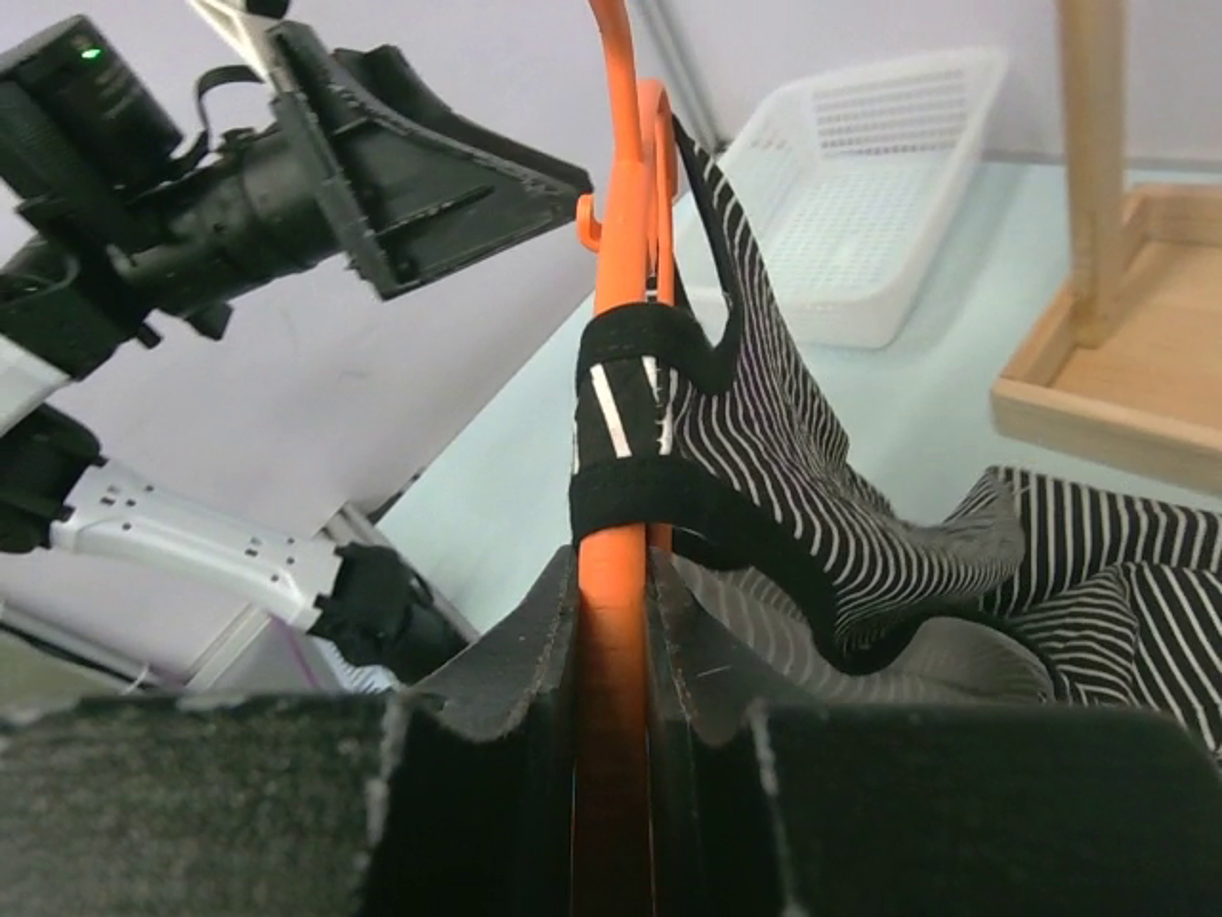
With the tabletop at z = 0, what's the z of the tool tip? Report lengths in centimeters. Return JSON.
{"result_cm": 40.2}

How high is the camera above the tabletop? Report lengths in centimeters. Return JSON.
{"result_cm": 51.1}

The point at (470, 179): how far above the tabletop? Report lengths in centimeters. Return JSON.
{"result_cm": 41.0}

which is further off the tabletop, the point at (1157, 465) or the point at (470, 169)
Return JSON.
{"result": "point at (470, 169)"}

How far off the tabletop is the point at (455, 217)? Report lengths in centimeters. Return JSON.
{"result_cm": 40.1}

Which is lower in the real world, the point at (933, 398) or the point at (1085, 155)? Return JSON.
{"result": "point at (933, 398)"}

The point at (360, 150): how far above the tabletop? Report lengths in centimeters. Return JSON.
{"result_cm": 43.8}

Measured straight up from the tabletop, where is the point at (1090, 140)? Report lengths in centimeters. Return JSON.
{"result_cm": 19.1}

